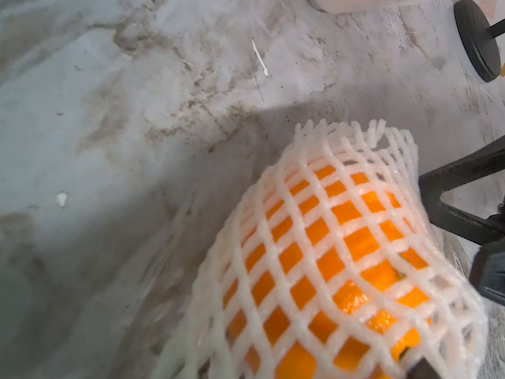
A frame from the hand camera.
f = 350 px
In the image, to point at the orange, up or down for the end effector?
up
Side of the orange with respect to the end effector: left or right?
right
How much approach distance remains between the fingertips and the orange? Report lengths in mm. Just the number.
11
